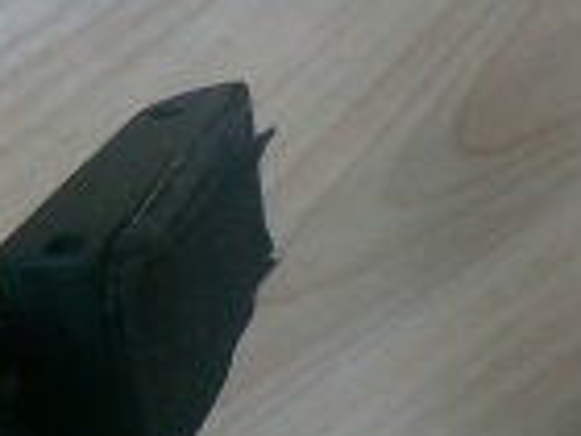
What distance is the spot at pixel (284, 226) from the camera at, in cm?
17.0 cm
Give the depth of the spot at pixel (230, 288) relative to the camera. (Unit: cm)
10.3 cm
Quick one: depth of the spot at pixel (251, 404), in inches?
7.0 in
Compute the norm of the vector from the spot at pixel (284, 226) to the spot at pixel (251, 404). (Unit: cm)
3.5 cm
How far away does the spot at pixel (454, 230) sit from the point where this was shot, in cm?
16.4 cm
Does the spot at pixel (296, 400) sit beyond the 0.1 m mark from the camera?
yep
